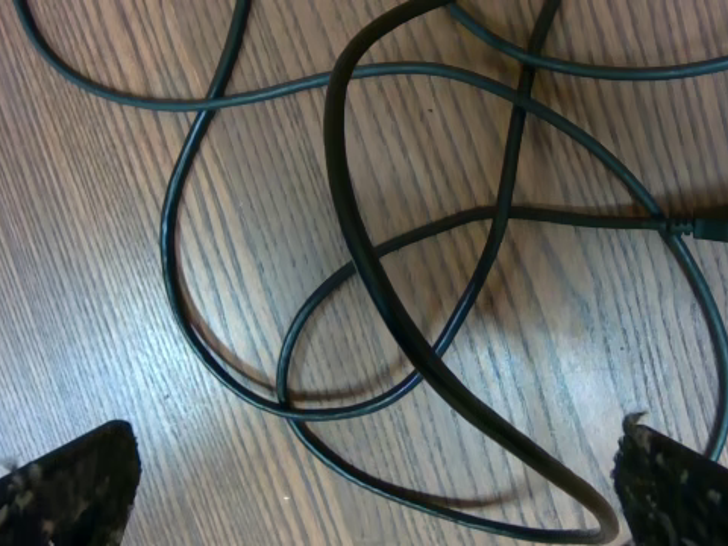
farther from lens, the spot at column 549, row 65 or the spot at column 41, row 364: the spot at column 41, row 364
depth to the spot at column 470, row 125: 18.1 centimetres
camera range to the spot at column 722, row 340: 17.4 centimetres
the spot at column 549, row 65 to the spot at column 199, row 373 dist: 18.6 centimetres
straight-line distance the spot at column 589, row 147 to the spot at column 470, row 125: 4.2 centimetres
